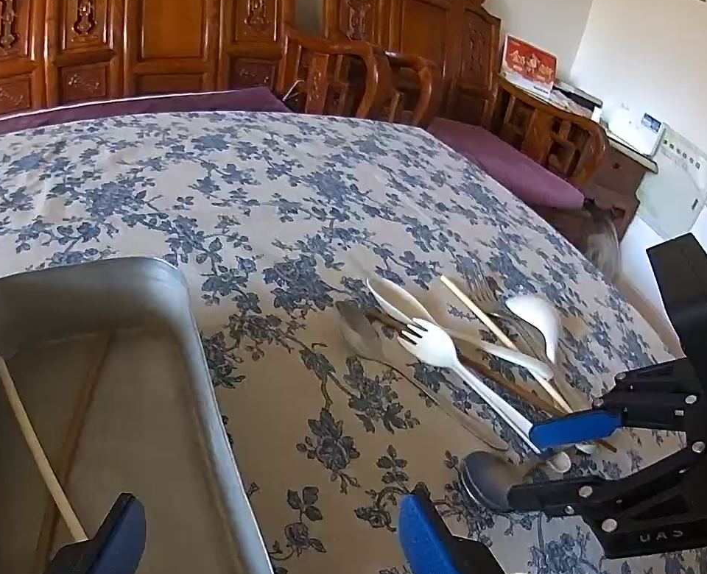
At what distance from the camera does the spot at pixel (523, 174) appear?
115.0 cm
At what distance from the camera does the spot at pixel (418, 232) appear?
46.0 cm
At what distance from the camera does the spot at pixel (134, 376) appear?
22.9 cm
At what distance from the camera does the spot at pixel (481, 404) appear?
28.6 cm
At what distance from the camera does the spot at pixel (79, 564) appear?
6.6 cm
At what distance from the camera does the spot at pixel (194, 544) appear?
16.6 cm
